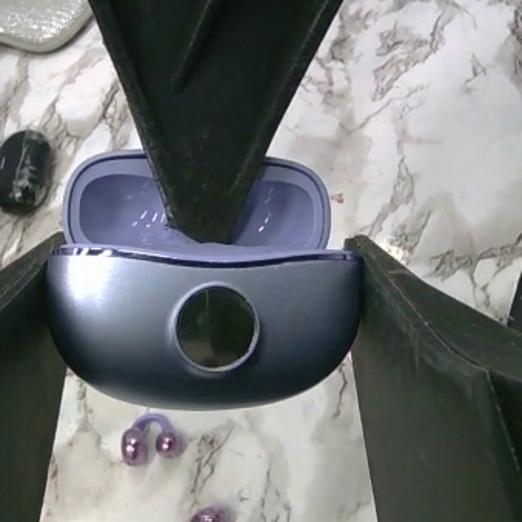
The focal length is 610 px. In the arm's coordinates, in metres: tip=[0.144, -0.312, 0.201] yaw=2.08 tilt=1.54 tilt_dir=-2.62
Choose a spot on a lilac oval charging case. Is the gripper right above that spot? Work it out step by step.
Lilac oval charging case: pixel (167, 321)
Where the gripper would land: (212, 251)
Error right in the image ≈ 0.000 m
Error up in the image ≈ -0.031 m
Image right, in the arm's axes = (cos(yaw), sin(yaw)) = (cos(2.08), sin(2.08)) = (-0.487, 0.873)
Image up, in the arm's axes = (-sin(yaw), cos(yaw)) = (-0.873, -0.487)
Move = error right * image right + error up * image up = 0.000 * (-0.487, 0.873) + (-0.031) * (-0.873, -0.487) = (0.027, 0.015) m
Goal = tip + move = (0.144, -0.312) + (0.027, 0.015) = (0.171, -0.297) m
Length of the move = sqrt(0.027^2 + 0.015^2) = 0.031 m
Lined up (within 0.02 m)? 0.031 >= 0.02, so no
